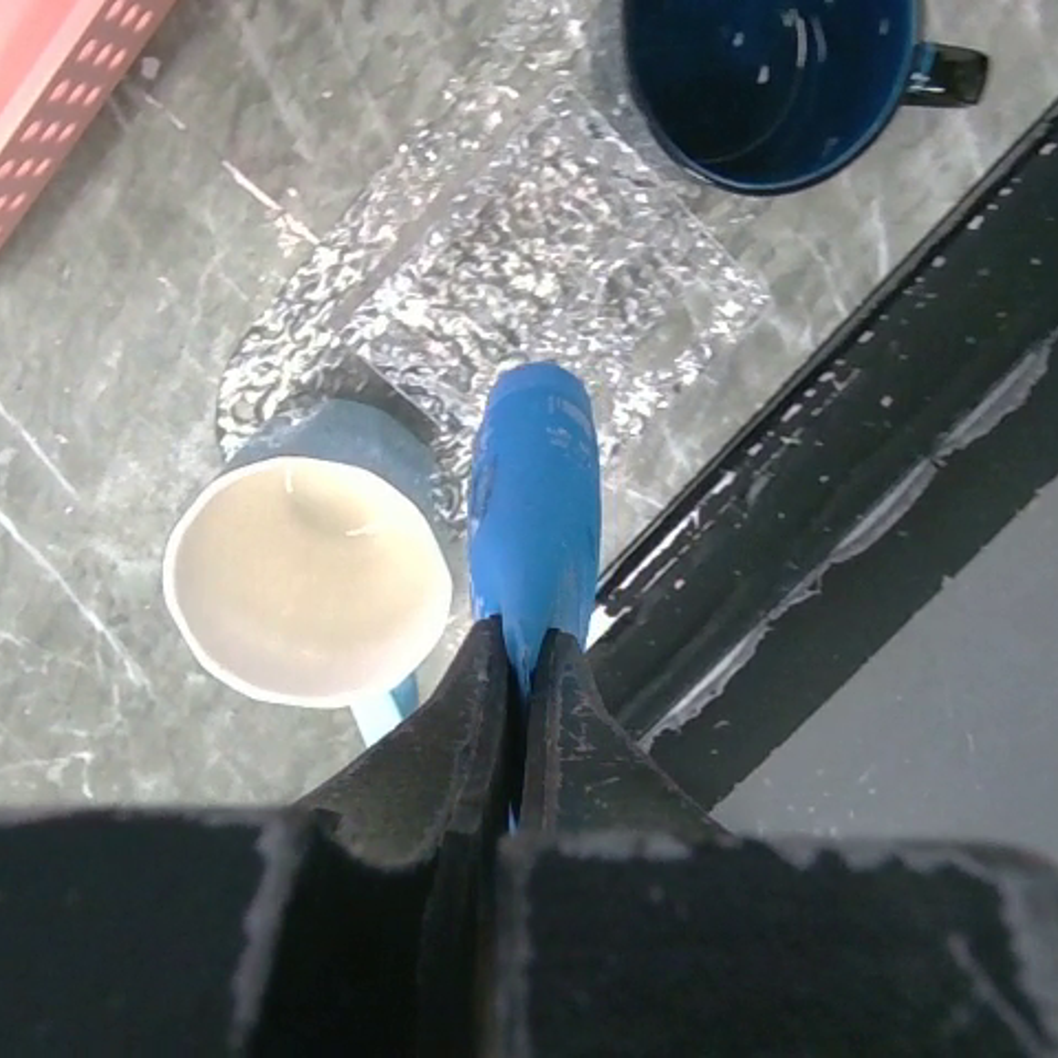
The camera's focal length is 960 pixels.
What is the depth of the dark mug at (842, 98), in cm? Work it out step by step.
Actual size: about 11.5 cm
Edge pixels: (635, 98), (979, 98)
Size in the image = 979 - 635 = 344 px
Depth = focal length * actual size / size in the image = 960 * 11.5 / 344 = 32.1 cm
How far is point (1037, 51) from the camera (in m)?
0.362
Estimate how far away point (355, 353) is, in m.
0.373
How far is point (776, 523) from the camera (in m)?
0.420
